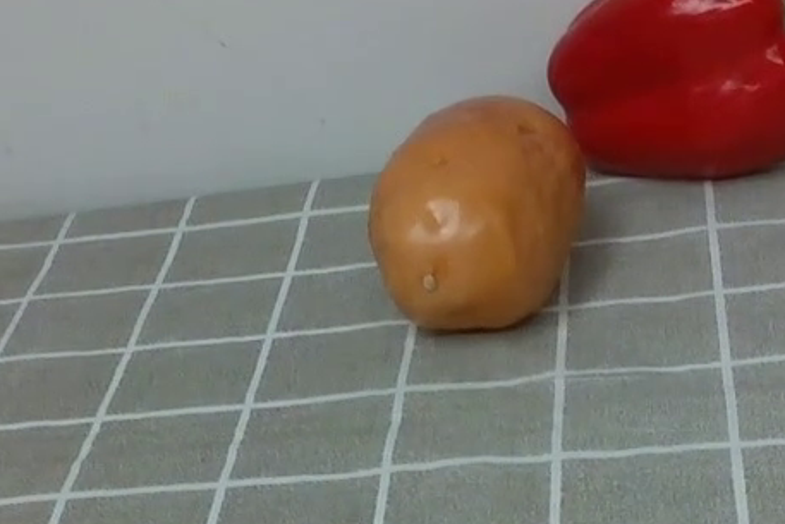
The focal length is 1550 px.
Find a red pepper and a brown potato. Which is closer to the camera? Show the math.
Red pepper: at (694, 54), depth ≈ 49.0 cm
Brown potato: at (481, 179), depth ≈ 44.4 cm
Comparison: 44.4 < 49.0
Closer to the camera: brown potato
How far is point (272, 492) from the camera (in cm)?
42.5
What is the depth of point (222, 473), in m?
0.436
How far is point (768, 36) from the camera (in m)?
0.485
